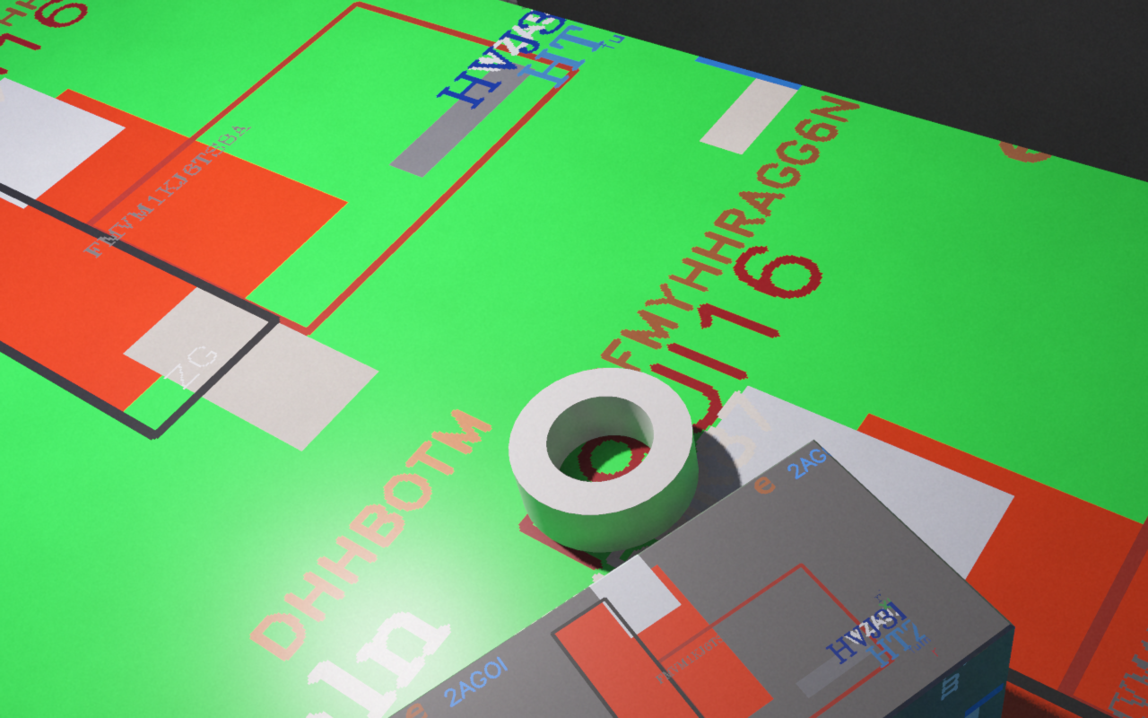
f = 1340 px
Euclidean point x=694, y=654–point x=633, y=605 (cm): 1.8
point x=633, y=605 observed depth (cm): 29.4
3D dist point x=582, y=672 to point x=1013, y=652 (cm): 12.9
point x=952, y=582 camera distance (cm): 28.4
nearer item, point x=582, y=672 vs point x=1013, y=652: point x=582, y=672
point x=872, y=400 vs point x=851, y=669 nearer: point x=851, y=669
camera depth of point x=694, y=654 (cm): 28.3
